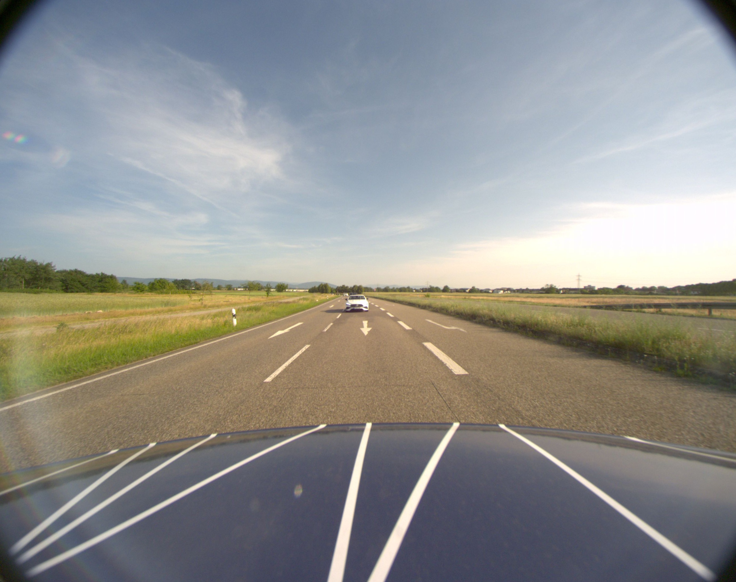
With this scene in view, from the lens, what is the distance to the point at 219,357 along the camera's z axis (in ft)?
23.9

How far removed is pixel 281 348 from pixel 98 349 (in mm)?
5982

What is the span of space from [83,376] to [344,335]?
22.9 feet

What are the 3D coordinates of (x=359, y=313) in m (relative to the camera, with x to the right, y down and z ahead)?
(-0.81, 1.53, 20.72)

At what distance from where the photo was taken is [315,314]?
20.9 m

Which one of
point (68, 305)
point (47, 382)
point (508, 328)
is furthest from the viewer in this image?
point (68, 305)

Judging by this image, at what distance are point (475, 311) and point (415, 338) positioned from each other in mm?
6136

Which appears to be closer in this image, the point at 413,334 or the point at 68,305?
the point at 413,334

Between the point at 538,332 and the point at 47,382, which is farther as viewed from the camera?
the point at 538,332

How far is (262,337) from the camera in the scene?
10457 mm

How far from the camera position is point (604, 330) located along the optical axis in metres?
7.07

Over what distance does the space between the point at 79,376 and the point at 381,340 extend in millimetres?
7421

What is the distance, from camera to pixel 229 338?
10.5 meters

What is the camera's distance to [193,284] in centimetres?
3565

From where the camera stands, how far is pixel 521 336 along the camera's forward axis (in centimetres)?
871

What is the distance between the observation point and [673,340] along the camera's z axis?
5.33 meters

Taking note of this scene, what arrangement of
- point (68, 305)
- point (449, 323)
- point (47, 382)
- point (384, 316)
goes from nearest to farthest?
point (47, 382) → point (449, 323) → point (384, 316) → point (68, 305)

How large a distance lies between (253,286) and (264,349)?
52.6 m

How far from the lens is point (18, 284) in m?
71.9

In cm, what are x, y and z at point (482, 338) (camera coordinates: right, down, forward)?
(381, 151, 871)

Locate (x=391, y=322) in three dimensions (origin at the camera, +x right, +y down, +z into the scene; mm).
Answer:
(1212, 1547, 14195)

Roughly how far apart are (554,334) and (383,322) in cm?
771
